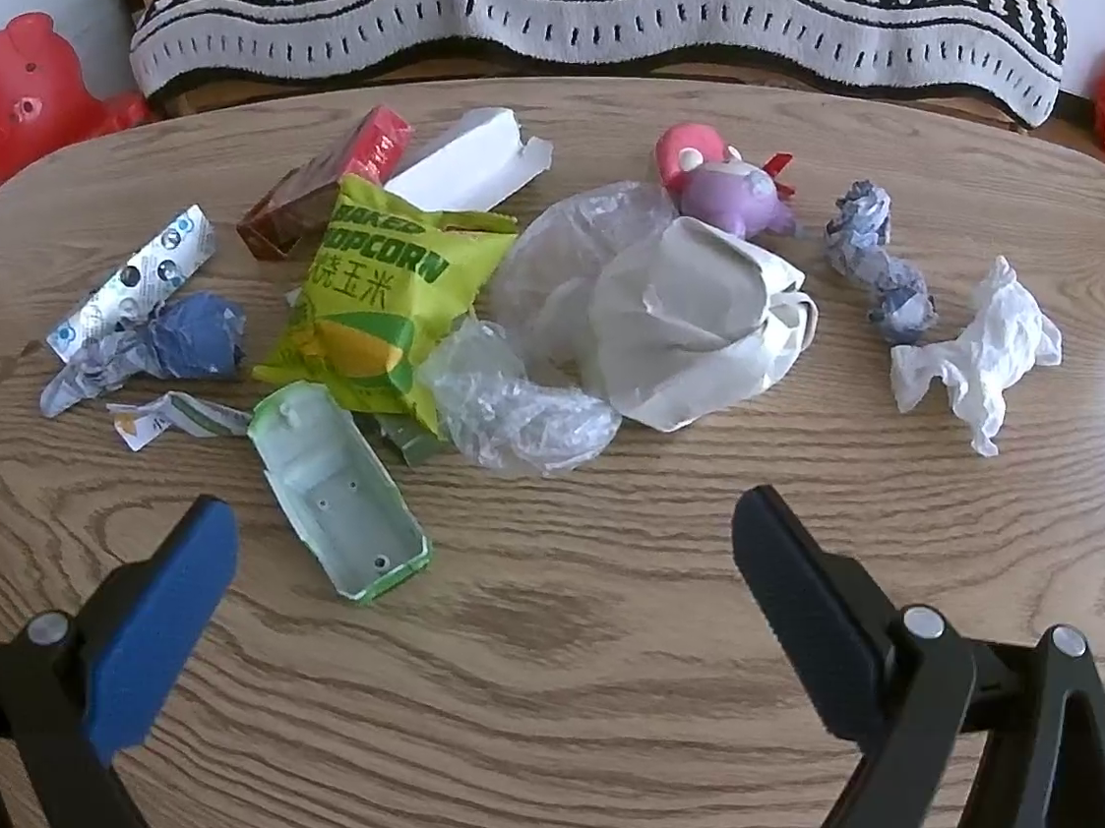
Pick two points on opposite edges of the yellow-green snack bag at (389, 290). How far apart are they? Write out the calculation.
True span ~ 7.5 cm
Endpoints: (342, 406), (422, 210)
Apparent span = sqrt((422 - 342)**2 + (406 - 210)**2) = 212 px
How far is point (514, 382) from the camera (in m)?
0.185
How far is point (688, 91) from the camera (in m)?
0.391
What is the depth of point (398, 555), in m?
0.173
